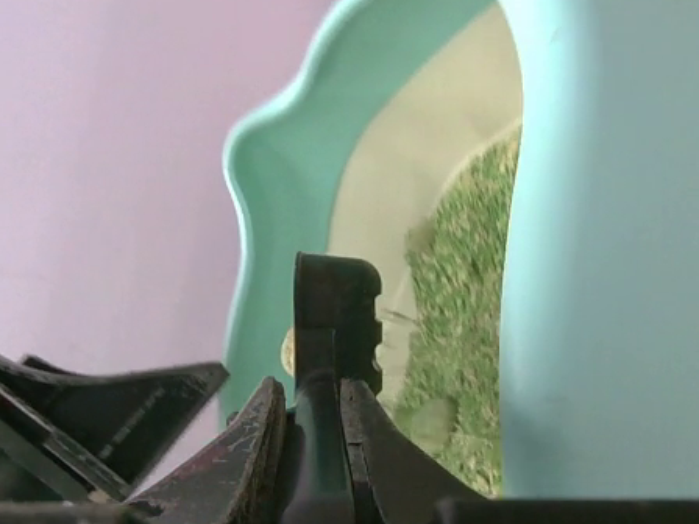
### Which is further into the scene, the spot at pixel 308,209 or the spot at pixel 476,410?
spot at pixel 308,209

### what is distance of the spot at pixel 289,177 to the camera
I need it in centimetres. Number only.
40.8

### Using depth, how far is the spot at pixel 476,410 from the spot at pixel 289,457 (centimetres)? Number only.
28.0

